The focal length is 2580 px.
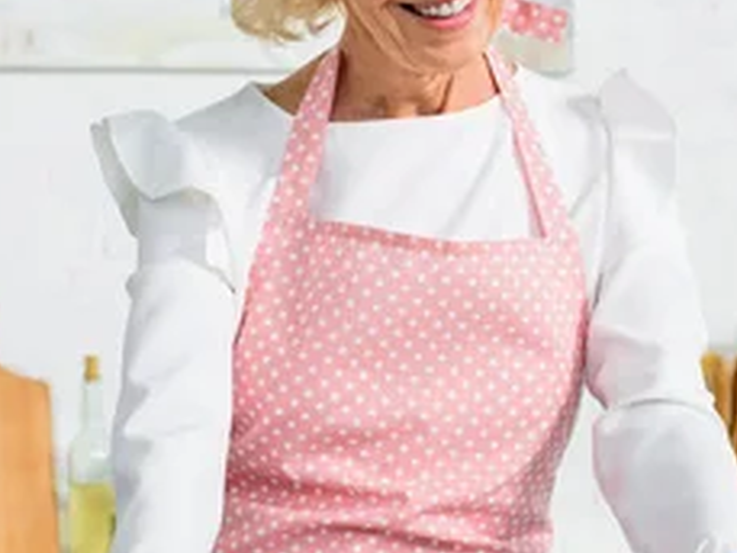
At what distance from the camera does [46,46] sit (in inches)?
146

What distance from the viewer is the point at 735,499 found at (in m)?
2.05

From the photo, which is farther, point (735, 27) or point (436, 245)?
point (735, 27)

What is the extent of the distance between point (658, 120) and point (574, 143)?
8 cm

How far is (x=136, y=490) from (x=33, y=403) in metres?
1.56

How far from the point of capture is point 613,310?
89.5 inches

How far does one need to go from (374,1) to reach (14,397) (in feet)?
5.05

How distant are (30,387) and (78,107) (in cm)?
42

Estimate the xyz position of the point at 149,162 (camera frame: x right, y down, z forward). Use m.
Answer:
(-0.19, -0.10, 2.25)

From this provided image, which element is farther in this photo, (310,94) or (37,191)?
(37,191)

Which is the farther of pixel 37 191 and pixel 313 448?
pixel 37 191

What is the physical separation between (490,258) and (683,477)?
30 cm

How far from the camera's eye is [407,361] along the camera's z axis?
2.28m

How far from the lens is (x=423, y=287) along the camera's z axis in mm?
2278

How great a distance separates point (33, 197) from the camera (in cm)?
371

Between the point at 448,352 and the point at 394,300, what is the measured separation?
0.07 meters

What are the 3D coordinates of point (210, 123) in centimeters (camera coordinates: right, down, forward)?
(-14, -14, 233)

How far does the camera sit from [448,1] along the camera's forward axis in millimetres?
2199

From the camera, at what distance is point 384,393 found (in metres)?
2.27

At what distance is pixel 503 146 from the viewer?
2335 mm

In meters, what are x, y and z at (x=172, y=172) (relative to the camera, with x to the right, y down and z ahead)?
(-0.17, -0.09, 2.23)
